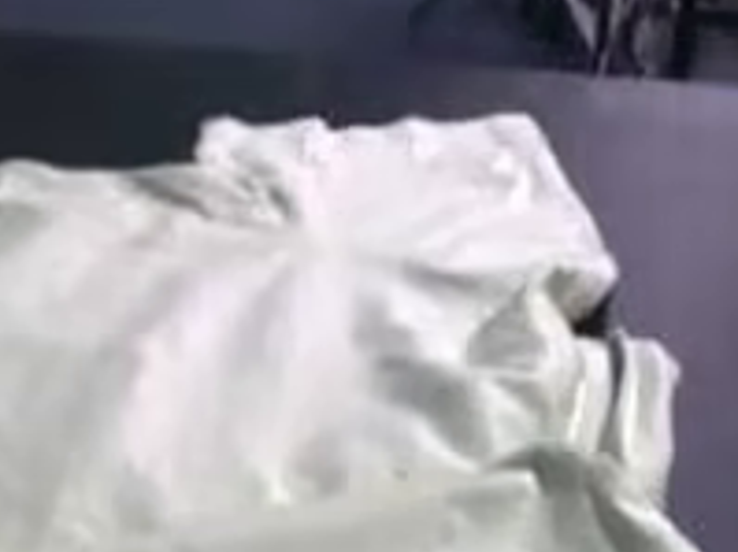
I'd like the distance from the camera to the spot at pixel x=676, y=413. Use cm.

40.3 cm

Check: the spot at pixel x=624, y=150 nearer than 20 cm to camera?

No

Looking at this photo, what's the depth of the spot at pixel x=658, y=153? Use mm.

601 mm

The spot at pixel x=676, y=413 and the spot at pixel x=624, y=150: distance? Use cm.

22.7 cm

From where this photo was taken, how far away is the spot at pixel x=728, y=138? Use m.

0.616 m

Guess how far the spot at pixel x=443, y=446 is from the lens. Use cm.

36.9 cm

